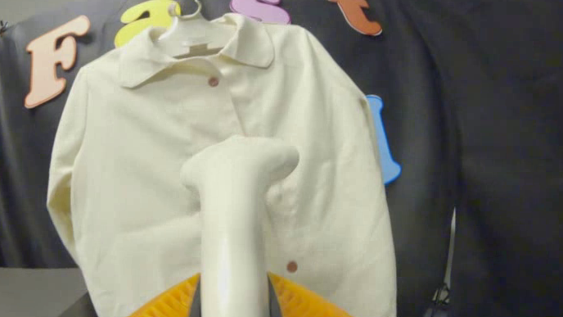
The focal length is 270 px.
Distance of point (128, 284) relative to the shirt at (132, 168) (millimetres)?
161

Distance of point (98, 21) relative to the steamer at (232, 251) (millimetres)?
953

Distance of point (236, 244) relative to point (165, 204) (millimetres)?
192

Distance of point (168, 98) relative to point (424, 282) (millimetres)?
977

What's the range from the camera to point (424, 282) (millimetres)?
748

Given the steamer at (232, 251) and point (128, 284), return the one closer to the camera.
steamer at (232, 251)

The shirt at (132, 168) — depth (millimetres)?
279

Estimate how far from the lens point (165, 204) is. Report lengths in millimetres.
278

